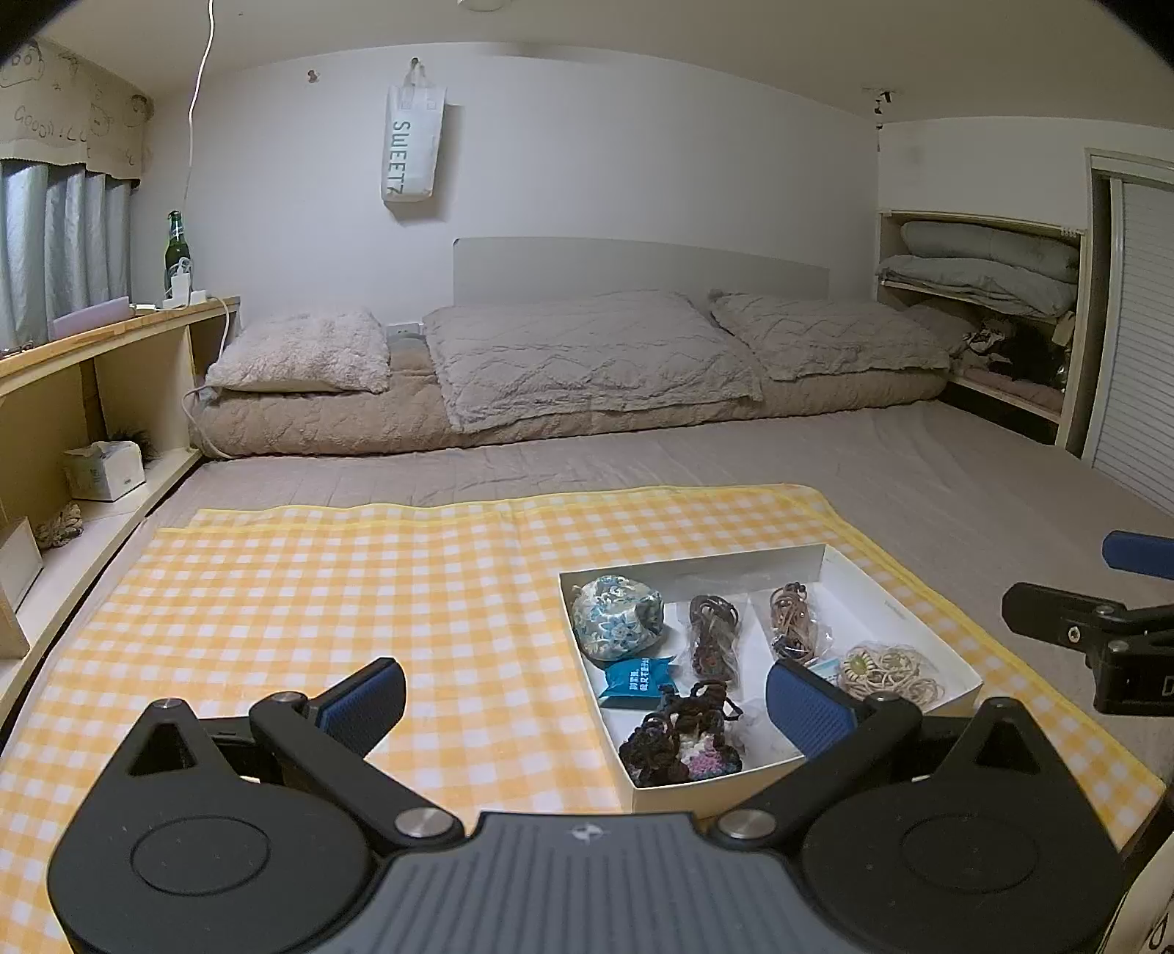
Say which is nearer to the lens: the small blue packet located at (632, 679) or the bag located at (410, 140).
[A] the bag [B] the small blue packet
B

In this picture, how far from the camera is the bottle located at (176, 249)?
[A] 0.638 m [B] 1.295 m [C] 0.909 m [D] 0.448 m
C

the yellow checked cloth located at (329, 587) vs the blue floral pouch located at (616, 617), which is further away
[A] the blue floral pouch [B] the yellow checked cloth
B

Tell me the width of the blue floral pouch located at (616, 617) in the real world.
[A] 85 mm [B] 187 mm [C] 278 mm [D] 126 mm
A

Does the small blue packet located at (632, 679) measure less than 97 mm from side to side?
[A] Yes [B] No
A

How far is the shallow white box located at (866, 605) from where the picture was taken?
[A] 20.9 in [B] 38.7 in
A

